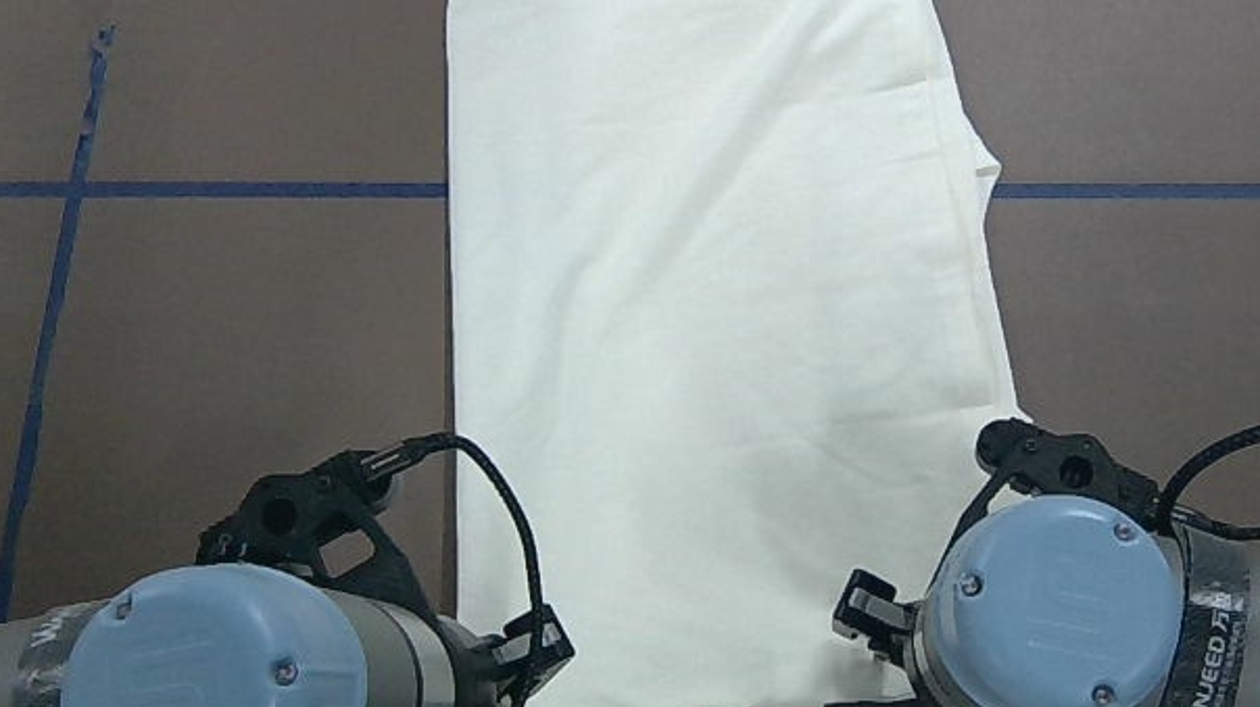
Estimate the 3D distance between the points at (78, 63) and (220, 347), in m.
0.23
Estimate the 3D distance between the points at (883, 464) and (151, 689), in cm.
48.1
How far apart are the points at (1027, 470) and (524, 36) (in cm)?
45.9
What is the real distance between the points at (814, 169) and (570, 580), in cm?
29.3
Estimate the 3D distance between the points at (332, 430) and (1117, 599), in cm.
52.6
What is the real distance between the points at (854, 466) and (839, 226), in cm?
15.3
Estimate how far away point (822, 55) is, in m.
0.92
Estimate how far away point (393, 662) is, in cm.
49.8
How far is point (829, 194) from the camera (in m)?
0.89
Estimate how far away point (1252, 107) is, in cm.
92.9
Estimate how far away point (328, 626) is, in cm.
45.1
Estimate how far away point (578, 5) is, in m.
0.92
